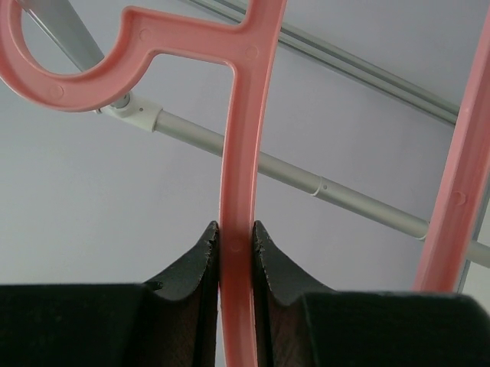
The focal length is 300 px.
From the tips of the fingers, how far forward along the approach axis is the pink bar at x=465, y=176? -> Approx. 1.9 centimetres
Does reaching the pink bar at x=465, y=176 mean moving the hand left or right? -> Right
